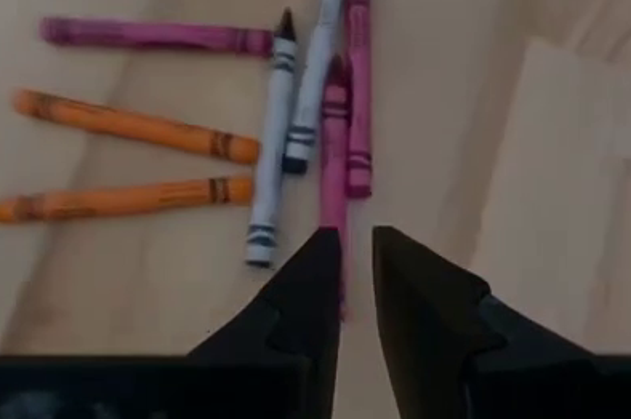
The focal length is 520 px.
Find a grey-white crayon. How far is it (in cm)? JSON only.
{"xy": [285, 48], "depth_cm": 18.2}
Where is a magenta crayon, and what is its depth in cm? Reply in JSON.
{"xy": [64, 31], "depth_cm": 17.9}
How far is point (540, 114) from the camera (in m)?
0.194
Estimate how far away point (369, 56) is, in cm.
18.8
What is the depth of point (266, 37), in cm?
18.5
